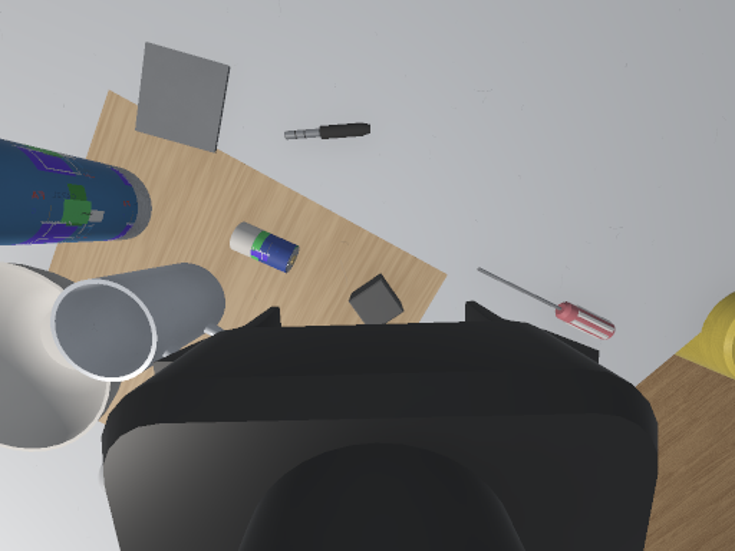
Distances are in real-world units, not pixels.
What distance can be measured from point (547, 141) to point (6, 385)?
52.9cm

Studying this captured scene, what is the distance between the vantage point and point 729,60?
0.217 meters

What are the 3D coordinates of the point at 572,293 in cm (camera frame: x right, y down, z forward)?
(18.5, 1.6, 25.1)

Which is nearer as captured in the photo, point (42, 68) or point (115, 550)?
point (42, 68)

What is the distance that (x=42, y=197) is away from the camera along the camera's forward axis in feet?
0.544

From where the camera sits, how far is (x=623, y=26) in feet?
0.705

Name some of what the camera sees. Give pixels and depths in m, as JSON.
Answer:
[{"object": "mug", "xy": [119, 326], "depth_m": 0.223}, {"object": "screwdriver", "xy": [570, 313], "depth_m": 0.236}, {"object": "battery", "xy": [264, 247], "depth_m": 0.225}, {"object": "tile", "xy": [181, 96], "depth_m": 0.229}, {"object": "block", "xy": [376, 302], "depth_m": 0.223}, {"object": "plug", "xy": [330, 131], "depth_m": 0.224}]

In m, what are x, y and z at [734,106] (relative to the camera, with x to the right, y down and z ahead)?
(0.294, -0.135, 0.222)

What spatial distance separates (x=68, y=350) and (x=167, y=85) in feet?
0.702

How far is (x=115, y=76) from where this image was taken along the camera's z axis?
0.231 metres

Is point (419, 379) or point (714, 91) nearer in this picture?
point (419, 379)

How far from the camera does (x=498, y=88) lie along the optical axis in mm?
224

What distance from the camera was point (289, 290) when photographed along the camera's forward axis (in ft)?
0.843

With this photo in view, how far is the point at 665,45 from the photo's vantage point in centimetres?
21.6

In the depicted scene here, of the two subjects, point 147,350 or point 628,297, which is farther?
point 628,297

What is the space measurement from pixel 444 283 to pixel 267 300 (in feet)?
0.538

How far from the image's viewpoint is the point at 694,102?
8.75 inches

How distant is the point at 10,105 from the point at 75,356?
23.3 centimetres
